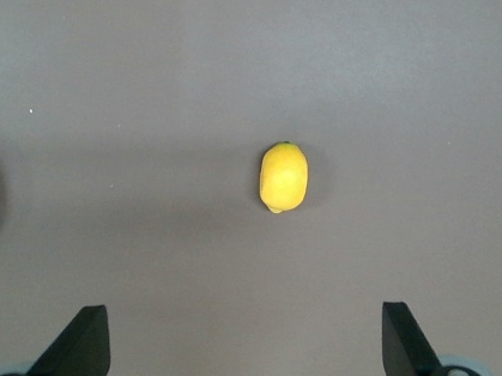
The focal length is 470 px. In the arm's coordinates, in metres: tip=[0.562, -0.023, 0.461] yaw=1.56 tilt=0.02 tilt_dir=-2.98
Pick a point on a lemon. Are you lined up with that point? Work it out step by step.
Lemon: pixel (285, 164)
Going straight down, the gripper lands at: (265, 160)
Error right in the picture ~ 0.024 m
Error up in the picture ~ -0.004 m
Picture right, in the arm's axes = (cos(yaw), sin(yaw)) = (cos(1.56), sin(1.56)) = (0.011, 1.000)
Picture up, in the arm's axes = (-sin(yaw), cos(yaw)) = (-1.000, 0.011)
Move = error right * picture right + error up * picture up = 0.024 * (0.011, 1.000) + (-0.004) * (-1.000, 0.011) = (0.004, 0.024) m
New position = tip + move = (0.562, -0.023) + (0.004, 0.024) = (0.566, 0.001) m
Length of the move = sqrt(0.004**2 + 0.024**2) = 0.024 m
Lined up (within 0.02 m)? 0.024 >= 0.02, so no
